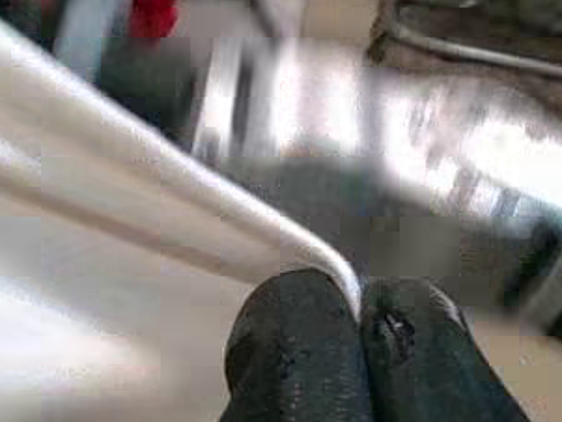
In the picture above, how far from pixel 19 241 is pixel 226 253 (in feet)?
0.094

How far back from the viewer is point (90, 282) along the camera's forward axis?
0.103 meters

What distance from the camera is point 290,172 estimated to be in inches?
7.55

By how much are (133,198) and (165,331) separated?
0.019 meters

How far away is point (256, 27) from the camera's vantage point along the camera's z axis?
64.2 centimetres

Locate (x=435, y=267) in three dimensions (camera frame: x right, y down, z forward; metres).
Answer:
(0.042, 0.016, 0.204)

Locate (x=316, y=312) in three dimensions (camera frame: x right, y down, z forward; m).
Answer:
(0.004, 0.011, 0.081)

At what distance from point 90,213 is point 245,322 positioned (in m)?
0.029

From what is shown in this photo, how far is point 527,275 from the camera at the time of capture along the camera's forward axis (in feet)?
0.689

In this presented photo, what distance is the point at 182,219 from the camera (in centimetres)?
9.8

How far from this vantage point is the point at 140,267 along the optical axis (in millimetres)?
102

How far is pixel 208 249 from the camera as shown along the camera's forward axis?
0.325ft

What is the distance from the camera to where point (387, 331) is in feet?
0.254

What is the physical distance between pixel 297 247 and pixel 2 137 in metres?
0.040

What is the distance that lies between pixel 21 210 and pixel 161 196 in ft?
0.066

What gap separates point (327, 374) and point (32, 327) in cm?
5.0

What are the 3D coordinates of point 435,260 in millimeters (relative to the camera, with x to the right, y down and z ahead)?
(42, 14, 203)

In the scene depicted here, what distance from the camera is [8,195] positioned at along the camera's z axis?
10.0 cm
